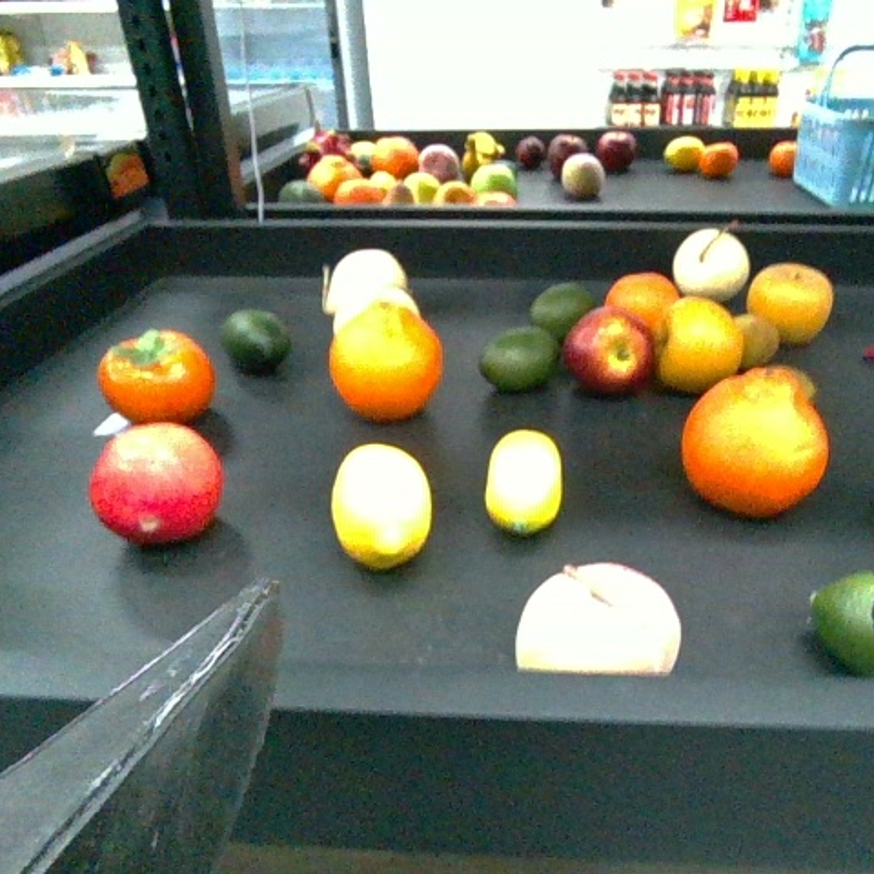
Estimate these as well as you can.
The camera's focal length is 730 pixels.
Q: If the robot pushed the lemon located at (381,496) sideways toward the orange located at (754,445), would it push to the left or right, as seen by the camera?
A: right
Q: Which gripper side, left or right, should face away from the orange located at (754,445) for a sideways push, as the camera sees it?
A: left
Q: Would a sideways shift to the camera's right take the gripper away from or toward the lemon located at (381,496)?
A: away from
